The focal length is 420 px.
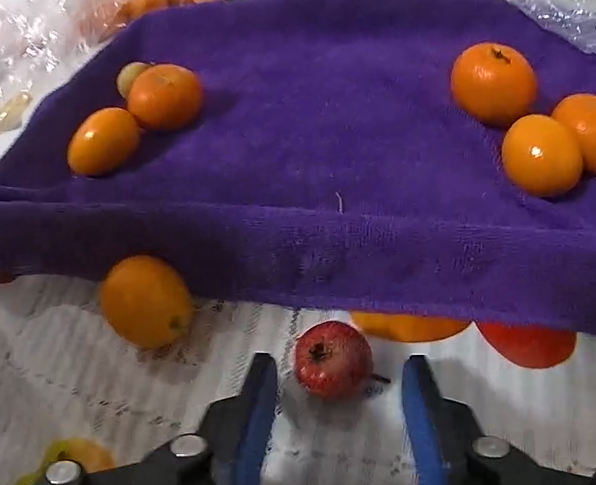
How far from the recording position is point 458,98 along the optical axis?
183mm

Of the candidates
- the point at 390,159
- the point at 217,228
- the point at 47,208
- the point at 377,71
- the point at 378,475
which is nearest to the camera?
the point at 378,475

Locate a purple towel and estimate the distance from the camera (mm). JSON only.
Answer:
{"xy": [331, 135], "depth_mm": 195}

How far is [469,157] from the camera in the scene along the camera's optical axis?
0.564 feet

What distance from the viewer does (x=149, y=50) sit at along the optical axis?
0.276 metres

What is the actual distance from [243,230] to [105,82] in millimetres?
196

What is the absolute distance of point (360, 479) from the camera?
0.354ft

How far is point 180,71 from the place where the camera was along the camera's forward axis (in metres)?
0.210

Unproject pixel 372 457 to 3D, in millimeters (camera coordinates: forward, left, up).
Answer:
(112, -21, -63)

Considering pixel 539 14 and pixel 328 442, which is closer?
pixel 328 442

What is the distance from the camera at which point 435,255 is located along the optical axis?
11.7cm

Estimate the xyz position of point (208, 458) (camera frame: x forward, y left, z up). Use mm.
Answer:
(74, 18, -41)

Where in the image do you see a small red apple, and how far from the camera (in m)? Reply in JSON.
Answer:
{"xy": [335, 359], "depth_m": 0.114}

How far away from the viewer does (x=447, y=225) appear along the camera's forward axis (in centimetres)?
11.3

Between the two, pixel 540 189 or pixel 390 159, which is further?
pixel 390 159

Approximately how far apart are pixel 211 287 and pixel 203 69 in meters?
0.178

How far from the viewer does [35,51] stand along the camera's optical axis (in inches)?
12.30

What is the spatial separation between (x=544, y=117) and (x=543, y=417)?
114mm

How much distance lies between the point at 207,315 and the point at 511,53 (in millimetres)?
175
